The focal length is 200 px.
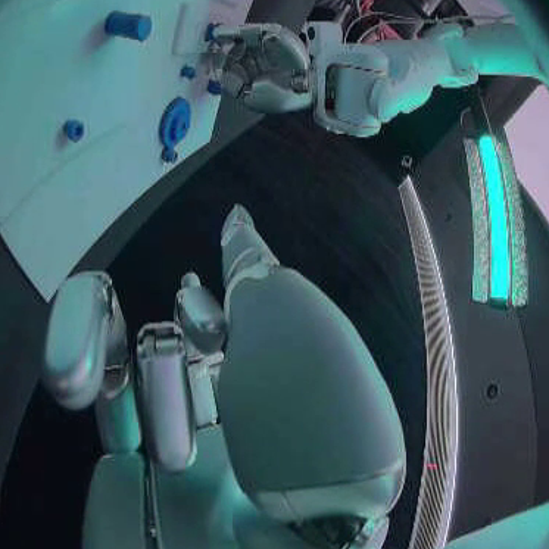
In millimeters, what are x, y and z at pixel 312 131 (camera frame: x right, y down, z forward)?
(404, -1152, 1835)

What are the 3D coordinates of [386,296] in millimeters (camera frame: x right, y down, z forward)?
(750, 101, 1226)

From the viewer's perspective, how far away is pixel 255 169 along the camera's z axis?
3.602ft

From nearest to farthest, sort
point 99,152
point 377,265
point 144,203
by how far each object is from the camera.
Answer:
point 99,152 → point 144,203 → point 377,265

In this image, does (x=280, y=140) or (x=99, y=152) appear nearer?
(x=99, y=152)

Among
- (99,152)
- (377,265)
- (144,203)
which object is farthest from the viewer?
(377,265)

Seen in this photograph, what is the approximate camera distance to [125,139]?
17.1 centimetres

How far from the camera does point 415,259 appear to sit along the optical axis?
187.2 cm

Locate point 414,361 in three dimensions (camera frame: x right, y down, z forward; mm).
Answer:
(975, 440, 1136)

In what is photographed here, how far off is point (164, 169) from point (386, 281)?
55.50 inches

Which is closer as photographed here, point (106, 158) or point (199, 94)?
point (106, 158)

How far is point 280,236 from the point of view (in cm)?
95.9

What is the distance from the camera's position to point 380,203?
189.1 centimetres

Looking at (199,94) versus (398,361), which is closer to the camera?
(199,94)

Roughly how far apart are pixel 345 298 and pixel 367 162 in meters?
1.997

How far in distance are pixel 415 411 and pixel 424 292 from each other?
3.236 feet

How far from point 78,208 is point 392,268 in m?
1.712

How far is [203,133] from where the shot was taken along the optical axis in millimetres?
358

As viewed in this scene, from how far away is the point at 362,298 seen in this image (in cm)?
108.1

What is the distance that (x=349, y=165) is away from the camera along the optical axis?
6.203 ft

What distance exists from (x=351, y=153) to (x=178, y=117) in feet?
7.730

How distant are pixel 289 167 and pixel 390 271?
958 millimetres

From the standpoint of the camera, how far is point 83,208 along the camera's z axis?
5.90 inches
